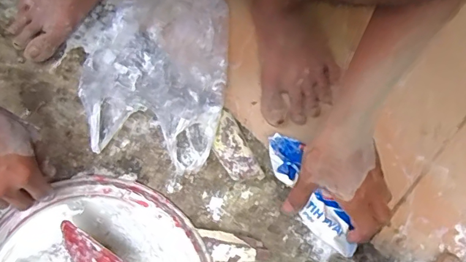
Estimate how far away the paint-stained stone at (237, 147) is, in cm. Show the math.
Edges: (222, 110), (260, 179)
Real size ≈ 10.5 cm
Size in pixels = √((260 − 222)² + (179 − 110)²) = 79 px
Focal length ≈ 440 px
Depth = focal length × real size ÷ size in pixels = 440 × 10.5 ÷ 79 = 58.5 cm
